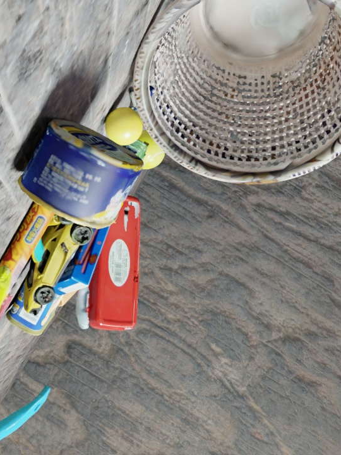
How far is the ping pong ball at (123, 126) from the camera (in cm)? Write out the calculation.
Opposite edges: (104, 126), (143, 126)
Real size ≈ 4.1 cm
Size in pixels = 143 − 104 = 39 px
Focal length ≈ 580 px
Distance from the camera = focal length × real size / size in pixels = 580 × 4.1 / 39 = 61.0 cm
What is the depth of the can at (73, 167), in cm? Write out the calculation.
Opposite edges: (34, 151), (125, 199)
Real size ≈ 7.6 cm
Size in pixels = √((125 − 34)² + (199 − 151)²) = 103 px
Distance from the camera = focal length × real size / size in pixels = 580 × 7.6 / 103 = 42.8 cm
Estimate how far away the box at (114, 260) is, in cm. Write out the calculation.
Opposite edges: (128, 196), (118, 330)
Real size ≈ 20.0 cm
Size in pixels = √((128 − 118)² + (330 − 196)²) = 134 px
Distance from the camera = focal length × real size / size in pixels = 580 × 20.0 / 134 = 86.6 cm
